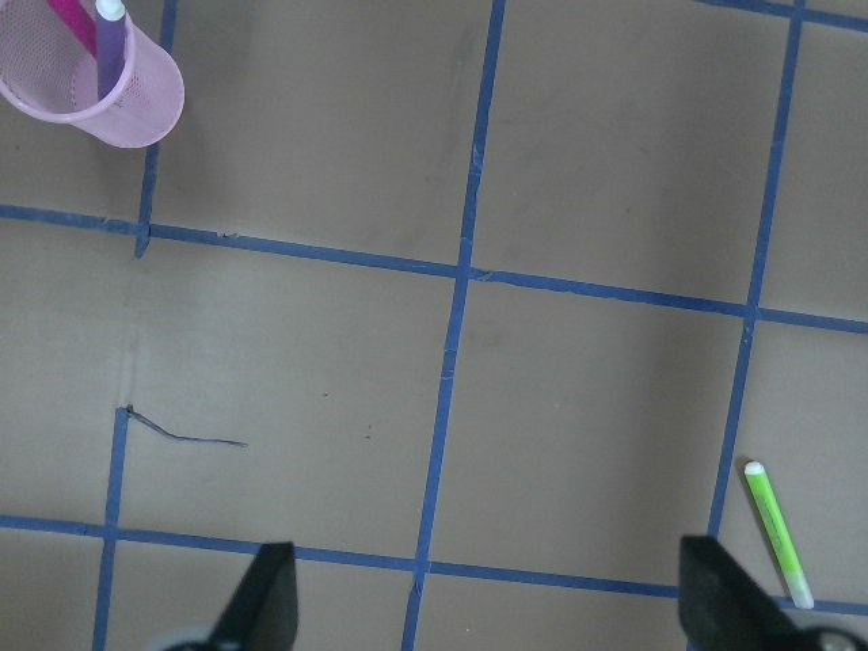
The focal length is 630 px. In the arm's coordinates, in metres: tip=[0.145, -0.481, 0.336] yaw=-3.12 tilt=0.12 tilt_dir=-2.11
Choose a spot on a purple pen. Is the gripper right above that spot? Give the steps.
Purple pen: pixel (115, 30)
Going straight down, the gripper lands at: (427, 394)
Gap right in the image ≈ -0.180 m
Gap up in the image ≈ 0.232 m
Image right, in the arm's axes = (cos(yaw), sin(yaw)) = (cos(-3.12), sin(-3.12)) = (-1.000, -0.022)
Image up, in the arm's axes = (-sin(yaw), cos(yaw)) = (0.022, -1.000)
Move = gap right × image right + gap up × image up = -0.180 × (-1.000, -0.022) + 0.232 × (0.022, -1.000) = (0.185, -0.228) m
New position = tip + move = (0.145, -0.481) + (0.185, -0.228) = (0.330, -0.709) m
Length of the move = √(0.185² + (-0.228)²) = 0.294 m
Lined up (within 0.02 m)? 0.294 ≥ 0.02, so no
